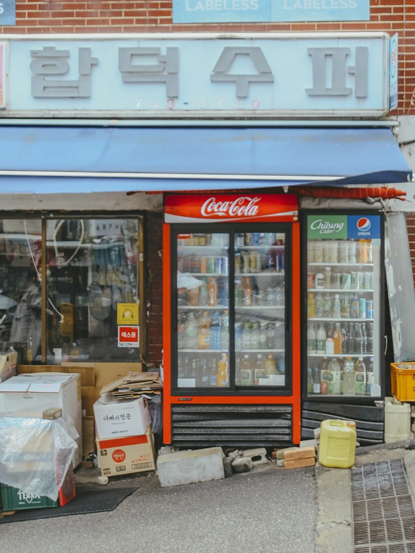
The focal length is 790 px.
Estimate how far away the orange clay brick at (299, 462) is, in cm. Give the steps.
Edges: (283, 464), (315, 461)
Actual size ≈ 32.2 cm
Apparent size = √((315 − 283)² + (464 − 461)²) = 32 px
Distance from the camera = focal length × actual size / apparent size = 790 × 32.2 / 32 = 794.9 cm
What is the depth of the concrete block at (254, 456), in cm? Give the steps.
Edges: (242, 456), (267, 456)
Actual size ≈ 25.5 cm
Apparent size = 267 − 242 = 25 px
Distance from the camera = focal length × actual size / apparent size = 790 × 25.5 / 25 = 805.8 cm
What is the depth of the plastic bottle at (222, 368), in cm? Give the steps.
Edges: (222, 353), (223, 387)
Actual size ≈ 35.3 cm
Apparent size = √((223 − 222)² + (387 − 353)²) = 34 px
Distance from the camera = focal length × actual size / apparent size = 790 × 35.3 / 34 = 820.2 cm
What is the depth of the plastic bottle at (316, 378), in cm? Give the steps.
Edges: (316, 366), (316, 394)
Actual size ≈ 29.2 cm
Apparent size = 394 − 366 = 28 px
Distance from the camera = focal length × actual size / apparent size = 790 × 29.2 / 28 = 823.9 cm
